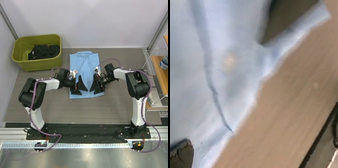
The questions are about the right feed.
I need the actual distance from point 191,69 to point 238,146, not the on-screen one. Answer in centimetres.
Estimated: 10 cm.
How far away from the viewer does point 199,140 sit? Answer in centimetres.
The camera is 17 cm from point 199,140.
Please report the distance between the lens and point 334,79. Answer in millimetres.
About 408 mm.
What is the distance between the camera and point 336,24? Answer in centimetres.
I'd estimate 35 cm.
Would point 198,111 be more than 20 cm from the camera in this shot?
nope
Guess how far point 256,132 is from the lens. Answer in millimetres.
Point 256,132 sits about 243 mm away.
